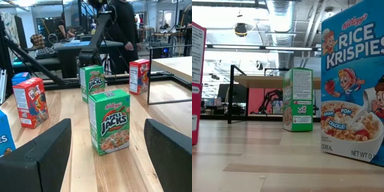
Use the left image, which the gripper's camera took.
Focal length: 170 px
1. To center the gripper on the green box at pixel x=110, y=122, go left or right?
right
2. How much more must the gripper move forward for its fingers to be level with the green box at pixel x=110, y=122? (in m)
approx. 0.198 metres
